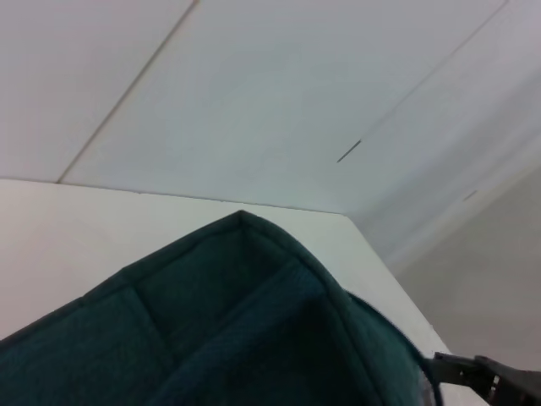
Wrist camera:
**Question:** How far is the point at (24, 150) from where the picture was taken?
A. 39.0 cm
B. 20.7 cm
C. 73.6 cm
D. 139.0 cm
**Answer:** A

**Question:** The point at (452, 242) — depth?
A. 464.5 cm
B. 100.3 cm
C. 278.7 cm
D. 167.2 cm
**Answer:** D

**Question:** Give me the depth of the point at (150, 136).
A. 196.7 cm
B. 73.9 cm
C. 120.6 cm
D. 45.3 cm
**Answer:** D

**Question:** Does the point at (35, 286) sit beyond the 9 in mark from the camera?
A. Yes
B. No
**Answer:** A

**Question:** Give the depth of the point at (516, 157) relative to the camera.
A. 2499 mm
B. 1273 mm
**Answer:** B

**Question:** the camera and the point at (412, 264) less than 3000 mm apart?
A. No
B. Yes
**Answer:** B

